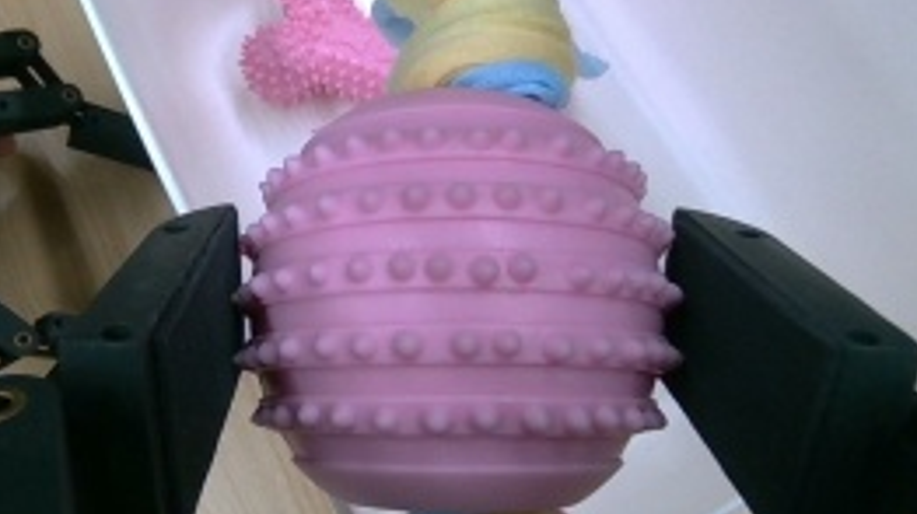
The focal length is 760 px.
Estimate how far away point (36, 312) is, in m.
0.287
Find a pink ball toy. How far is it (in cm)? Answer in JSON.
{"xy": [460, 295], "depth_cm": 7.7}
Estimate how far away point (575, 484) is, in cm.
7.9
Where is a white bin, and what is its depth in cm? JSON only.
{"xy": [859, 26], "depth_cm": 20.7}
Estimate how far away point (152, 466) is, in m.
0.070
